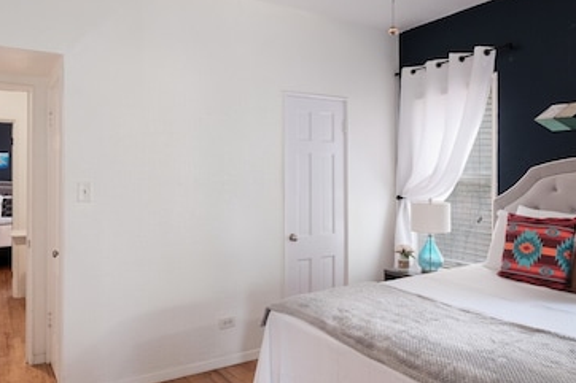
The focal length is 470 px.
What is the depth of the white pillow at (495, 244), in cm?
301.4
